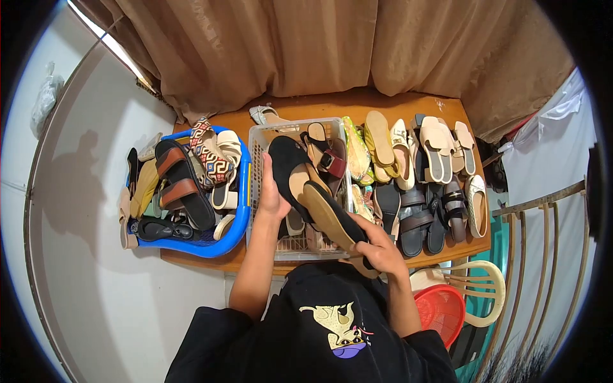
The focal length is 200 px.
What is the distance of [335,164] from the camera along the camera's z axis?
57.0 cm

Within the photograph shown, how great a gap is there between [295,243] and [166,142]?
0.533m

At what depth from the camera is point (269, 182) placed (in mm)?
369

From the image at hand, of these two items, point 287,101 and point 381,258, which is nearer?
point 381,258

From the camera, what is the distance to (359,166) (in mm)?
592

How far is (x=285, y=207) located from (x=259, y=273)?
0.153 meters

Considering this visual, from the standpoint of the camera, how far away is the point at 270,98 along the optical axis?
81.5cm

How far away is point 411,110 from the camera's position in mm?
726

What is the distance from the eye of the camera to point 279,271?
0.669 metres

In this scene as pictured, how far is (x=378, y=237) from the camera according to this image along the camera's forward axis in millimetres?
326

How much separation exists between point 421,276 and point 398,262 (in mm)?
824

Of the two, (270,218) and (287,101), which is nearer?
(270,218)

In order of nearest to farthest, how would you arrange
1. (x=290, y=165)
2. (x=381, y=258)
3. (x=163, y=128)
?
(x=381, y=258) → (x=290, y=165) → (x=163, y=128)

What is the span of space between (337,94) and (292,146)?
1.852 feet

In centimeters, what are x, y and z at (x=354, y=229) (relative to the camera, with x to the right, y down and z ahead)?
(9.7, 6.7, 34.7)

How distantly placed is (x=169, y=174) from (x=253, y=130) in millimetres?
317

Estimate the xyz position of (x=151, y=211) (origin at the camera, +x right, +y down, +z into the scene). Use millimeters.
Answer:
(-495, 64, 511)

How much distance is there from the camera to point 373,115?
0.637 metres

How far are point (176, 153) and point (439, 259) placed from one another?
0.949m

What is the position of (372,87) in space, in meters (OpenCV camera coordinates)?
(0.322, -0.476, 0.760)

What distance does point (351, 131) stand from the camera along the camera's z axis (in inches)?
24.16

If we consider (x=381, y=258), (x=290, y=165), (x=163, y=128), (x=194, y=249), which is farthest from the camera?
(x=163, y=128)
